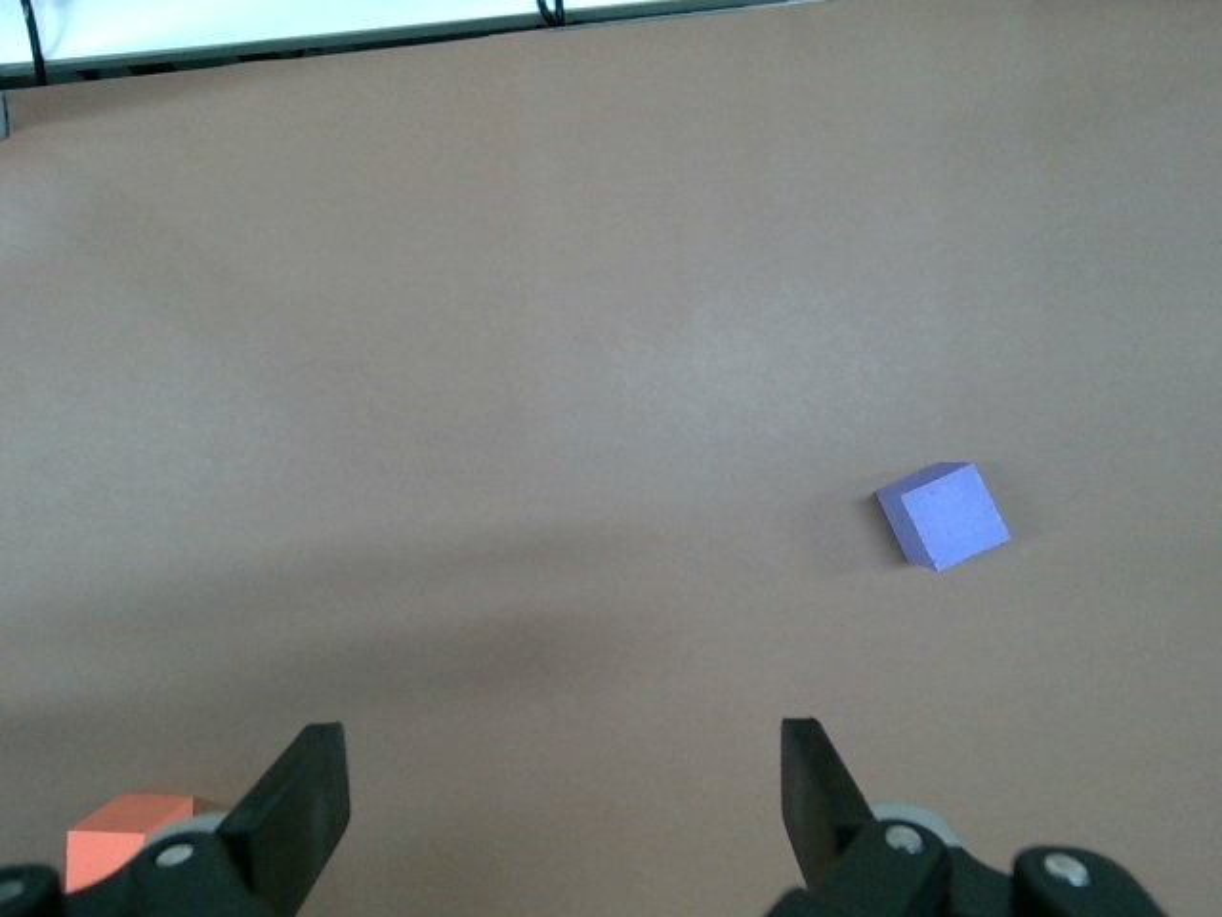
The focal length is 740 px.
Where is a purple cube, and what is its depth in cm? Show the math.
Position in the image: (944, 516)
Opposite edges: (897, 536), (988, 494)
Span in pixels = √((988 - 897)² + (536 - 494)²) = 100 px
Physical span ≈ 7.1 cm
Depth = focal length · physical span / span in pixels = 740 · 7.1 / 100 = 52.5 cm
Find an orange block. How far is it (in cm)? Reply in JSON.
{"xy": [111, 835], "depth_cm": 55.4}
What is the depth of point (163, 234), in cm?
60.8
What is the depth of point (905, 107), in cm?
58.3
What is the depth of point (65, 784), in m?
0.616
